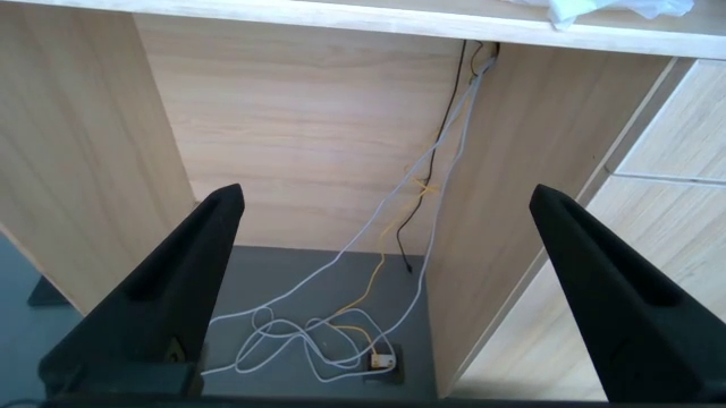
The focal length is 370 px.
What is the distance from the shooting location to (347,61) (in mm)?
840

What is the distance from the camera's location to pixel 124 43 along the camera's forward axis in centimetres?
76.6

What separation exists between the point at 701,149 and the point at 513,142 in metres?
0.300

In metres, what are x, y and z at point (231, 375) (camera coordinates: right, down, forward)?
(-0.356, 0.435, 1.041)

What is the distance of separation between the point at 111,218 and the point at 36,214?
0.170 m

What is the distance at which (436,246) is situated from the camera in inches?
45.04

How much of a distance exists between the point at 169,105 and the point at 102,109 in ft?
0.722

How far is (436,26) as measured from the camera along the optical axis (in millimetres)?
306

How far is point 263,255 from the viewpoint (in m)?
1.272

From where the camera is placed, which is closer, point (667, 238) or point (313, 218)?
point (667, 238)

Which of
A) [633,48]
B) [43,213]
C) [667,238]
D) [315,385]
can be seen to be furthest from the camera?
[315,385]

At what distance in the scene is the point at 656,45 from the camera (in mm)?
312

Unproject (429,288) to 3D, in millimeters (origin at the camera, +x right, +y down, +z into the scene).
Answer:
(202, 231, 1197)

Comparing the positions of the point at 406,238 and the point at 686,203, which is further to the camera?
the point at 406,238

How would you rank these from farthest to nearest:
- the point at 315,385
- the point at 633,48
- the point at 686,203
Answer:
the point at 315,385 → the point at 686,203 → the point at 633,48

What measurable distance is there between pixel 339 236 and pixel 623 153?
0.926 metres

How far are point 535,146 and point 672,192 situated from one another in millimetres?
195

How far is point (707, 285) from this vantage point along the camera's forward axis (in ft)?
1.880

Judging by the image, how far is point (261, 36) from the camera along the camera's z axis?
2.649ft

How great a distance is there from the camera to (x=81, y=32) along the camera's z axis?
653 mm

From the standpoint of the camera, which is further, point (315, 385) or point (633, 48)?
point (315, 385)

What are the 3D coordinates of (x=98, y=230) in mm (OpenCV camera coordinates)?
(-507, 31, 733)

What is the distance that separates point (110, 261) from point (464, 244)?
753 millimetres
